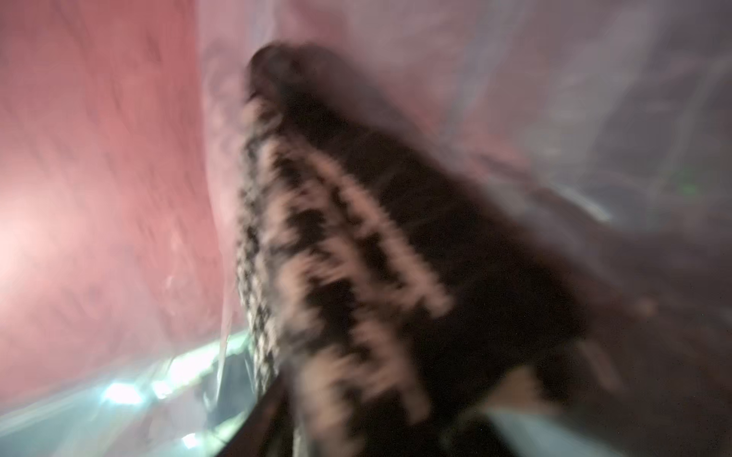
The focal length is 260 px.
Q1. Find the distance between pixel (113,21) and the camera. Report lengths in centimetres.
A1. about 38.6 centimeters

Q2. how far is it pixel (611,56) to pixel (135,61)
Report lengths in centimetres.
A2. about 60.2 centimeters

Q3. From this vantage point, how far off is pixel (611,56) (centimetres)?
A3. about 3.7 centimeters

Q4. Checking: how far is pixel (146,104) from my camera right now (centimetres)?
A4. about 45.1 centimeters

